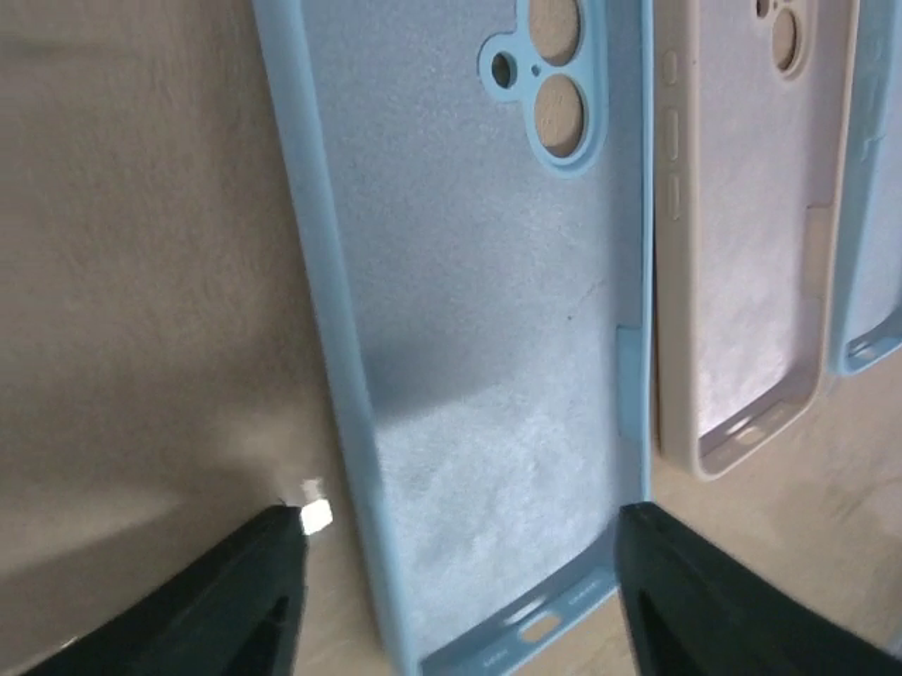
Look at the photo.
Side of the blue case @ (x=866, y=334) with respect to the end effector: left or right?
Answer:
Right
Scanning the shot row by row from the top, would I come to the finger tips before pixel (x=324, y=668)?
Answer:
Yes
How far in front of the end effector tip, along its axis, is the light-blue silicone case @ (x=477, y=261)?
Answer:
0.032 meters
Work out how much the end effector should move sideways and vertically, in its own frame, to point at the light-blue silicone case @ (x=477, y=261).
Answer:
Right 0.003 meters; up 0.039 meters
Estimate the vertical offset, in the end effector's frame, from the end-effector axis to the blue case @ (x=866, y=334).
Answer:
Down 0.025 meters
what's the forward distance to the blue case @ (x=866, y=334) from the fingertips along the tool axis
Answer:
0.138 meters
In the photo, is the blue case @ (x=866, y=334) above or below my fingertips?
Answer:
Above
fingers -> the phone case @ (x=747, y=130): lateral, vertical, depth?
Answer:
Right 0.079 meters; up 0.059 meters; forward 0.090 meters
